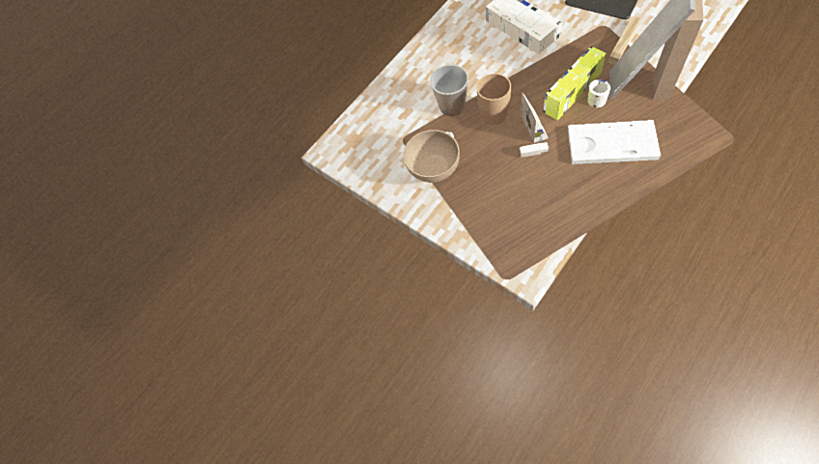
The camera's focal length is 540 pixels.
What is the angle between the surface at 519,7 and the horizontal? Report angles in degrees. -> 0
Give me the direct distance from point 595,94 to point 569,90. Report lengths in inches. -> 2.2
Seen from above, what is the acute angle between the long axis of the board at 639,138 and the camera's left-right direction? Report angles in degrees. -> 2
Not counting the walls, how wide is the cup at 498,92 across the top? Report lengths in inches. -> 2.5
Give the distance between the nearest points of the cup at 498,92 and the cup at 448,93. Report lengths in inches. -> 0.8
